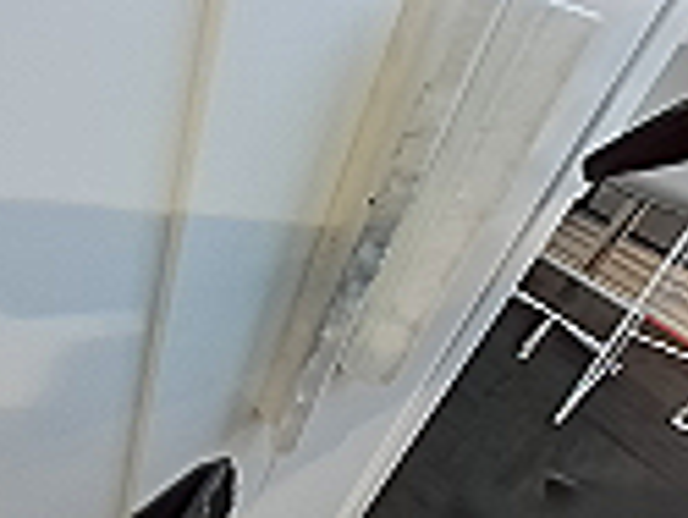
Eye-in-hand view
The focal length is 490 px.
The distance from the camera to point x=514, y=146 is 8.9 inches.
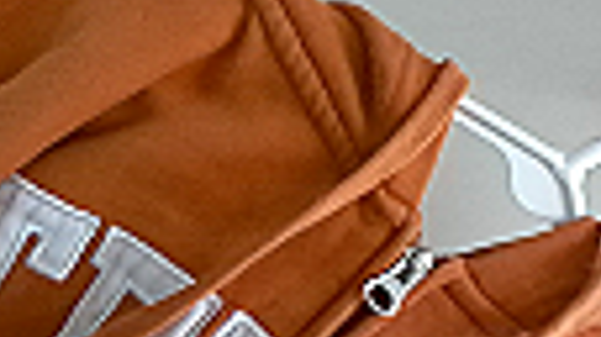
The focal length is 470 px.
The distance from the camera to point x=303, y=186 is 6.7 inches.
